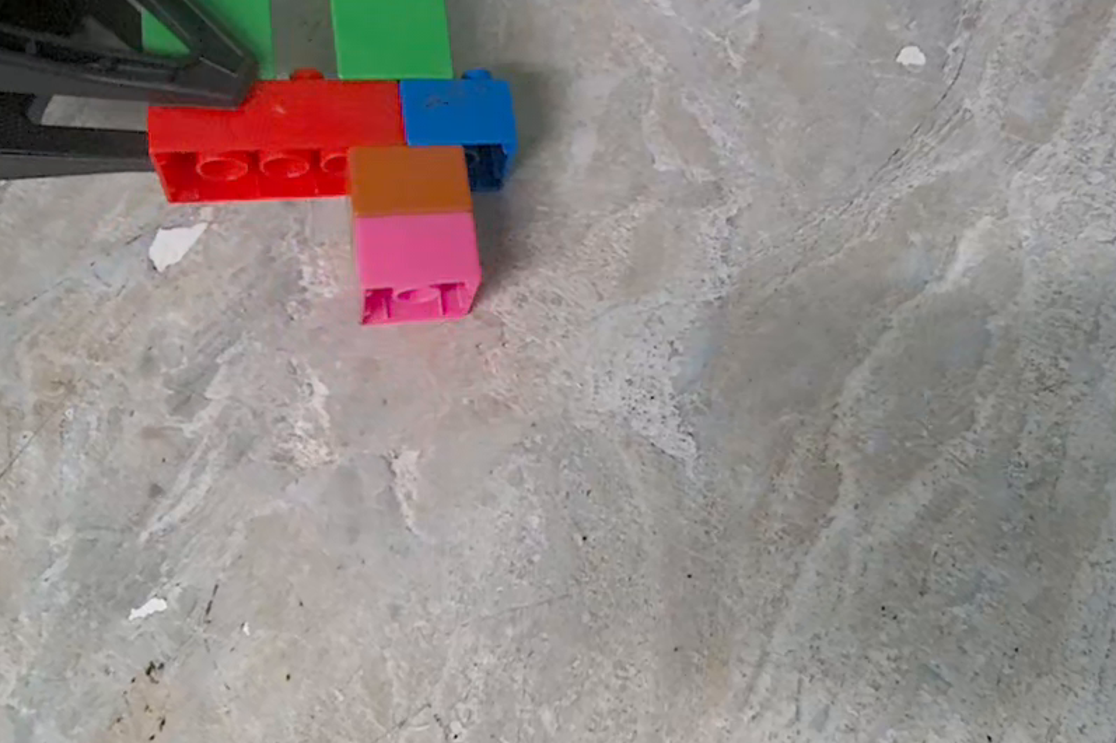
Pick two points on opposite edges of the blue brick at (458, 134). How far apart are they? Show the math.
True size ≈ 3.1 cm
Edge pixels: (408, 142), (516, 126)
Size in the image = √((516 - 408)² + (142 - 126)²) = 109 px
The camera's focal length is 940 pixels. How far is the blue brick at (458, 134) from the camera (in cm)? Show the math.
Depth = focal length × true size / size in the image = 940 × 3.1 / 109 = 26.7 cm
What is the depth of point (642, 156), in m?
0.303
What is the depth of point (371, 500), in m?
0.274
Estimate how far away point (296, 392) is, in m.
0.291
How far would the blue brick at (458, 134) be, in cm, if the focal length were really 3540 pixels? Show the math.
Depth = focal length × true size / size in the image = 3540 × 3.1 / 109 = 100.7 cm
